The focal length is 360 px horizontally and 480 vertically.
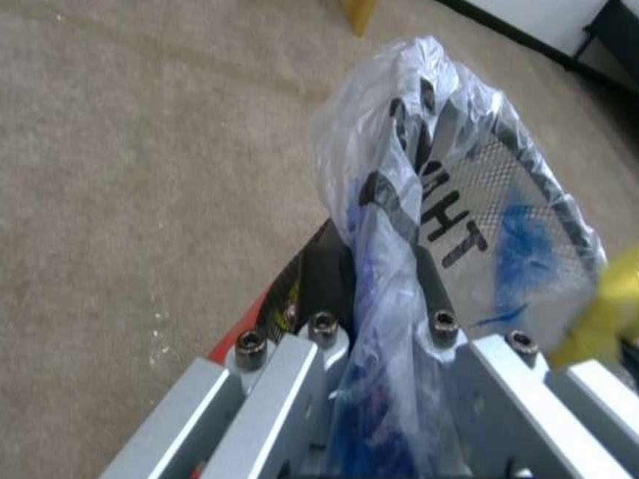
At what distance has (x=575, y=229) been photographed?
180 millimetres

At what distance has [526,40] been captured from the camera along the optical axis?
73.50 inches

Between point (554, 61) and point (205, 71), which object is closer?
point (205, 71)

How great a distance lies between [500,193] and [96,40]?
2.352 feet

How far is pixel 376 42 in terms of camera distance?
44.54 inches

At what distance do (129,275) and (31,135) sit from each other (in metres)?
0.217

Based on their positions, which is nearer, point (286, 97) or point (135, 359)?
point (135, 359)

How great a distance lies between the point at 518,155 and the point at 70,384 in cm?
45.0

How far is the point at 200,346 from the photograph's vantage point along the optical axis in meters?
0.462

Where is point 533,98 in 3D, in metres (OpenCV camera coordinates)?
(0.930, -0.458, 1.528)

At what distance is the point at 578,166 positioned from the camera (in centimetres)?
136.3

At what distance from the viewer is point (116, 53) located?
648 millimetres

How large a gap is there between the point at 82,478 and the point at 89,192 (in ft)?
0.928

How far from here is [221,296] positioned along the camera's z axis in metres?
0.508

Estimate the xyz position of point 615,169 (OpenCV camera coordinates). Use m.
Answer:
(1.297, -0.229, 1.527)

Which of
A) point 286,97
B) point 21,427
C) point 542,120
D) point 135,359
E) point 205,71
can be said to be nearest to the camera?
point 21,427

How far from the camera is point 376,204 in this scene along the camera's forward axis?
0.120 meters

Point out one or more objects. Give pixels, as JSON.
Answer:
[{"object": "trash bin", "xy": [415, 219]}]
